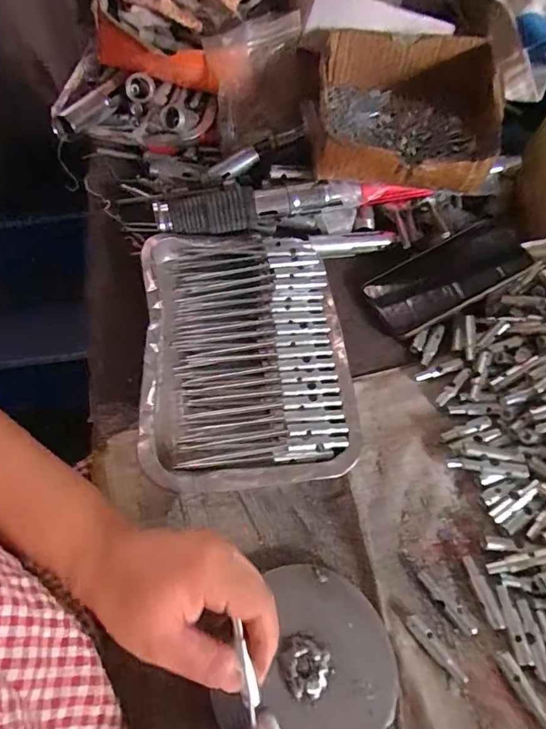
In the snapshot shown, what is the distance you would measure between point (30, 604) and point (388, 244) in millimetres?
466

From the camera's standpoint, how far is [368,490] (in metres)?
0.412

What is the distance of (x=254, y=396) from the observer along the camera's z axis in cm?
42.1

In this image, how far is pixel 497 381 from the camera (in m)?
0.460

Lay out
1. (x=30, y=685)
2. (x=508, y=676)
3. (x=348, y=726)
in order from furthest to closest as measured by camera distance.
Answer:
(x=508, y=676), (x=348, y=726), (x=30, y=685)

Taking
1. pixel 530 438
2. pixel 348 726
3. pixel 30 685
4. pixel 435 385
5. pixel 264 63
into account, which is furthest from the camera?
pixel 264 63

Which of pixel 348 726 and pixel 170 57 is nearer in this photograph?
pixel 348 726

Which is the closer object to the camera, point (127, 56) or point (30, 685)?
point (30, 685)

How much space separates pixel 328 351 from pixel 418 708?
10.71 inches

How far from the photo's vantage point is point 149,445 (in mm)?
372

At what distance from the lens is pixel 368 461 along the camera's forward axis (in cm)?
42.5

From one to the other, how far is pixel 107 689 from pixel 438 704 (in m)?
0.228

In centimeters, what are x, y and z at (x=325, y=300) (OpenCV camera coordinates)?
(5.0, -6.4, 46.7)

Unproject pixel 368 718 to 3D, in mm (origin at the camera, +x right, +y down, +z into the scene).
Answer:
(63, 234, 330)

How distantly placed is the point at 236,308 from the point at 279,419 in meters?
0.123

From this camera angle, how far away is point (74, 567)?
276mm

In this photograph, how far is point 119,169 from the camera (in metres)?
0.549

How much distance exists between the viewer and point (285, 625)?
13.72 inches

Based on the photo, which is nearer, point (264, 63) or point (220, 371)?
point (220, 371)

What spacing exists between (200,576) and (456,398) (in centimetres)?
29.7

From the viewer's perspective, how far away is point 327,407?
41.3cm

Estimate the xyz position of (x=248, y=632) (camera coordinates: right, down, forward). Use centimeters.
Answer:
(-1.5, 15.0, 27.4)

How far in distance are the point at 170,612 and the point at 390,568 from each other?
0.191 m
